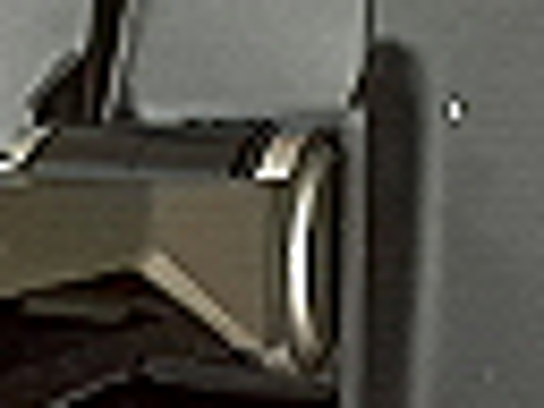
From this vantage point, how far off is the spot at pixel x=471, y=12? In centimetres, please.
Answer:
41 centimeters.
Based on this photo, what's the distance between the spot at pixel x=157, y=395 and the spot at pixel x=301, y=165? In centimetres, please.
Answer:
17 centimeters.
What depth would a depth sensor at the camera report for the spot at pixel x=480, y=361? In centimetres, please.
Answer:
39 centimeters.
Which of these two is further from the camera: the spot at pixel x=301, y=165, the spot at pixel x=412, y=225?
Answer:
The spot at pixel x=412, y=225.
